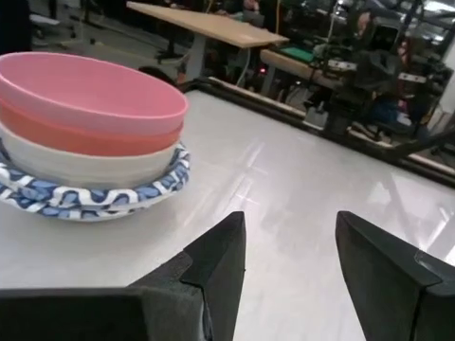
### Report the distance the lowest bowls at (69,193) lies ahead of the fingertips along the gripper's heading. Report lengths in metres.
0.125 m

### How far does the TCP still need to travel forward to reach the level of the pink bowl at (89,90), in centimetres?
24.9 cm

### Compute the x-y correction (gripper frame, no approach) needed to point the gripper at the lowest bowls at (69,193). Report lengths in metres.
left: 0.164 m, then down: 0.042 m

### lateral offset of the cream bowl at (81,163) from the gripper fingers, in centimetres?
left: 15.3 cm

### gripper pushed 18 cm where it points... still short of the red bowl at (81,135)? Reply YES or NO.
NO

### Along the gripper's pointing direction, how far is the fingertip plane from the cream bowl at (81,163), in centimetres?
13.0 cm

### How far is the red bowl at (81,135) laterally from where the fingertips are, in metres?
left: 0.146 m

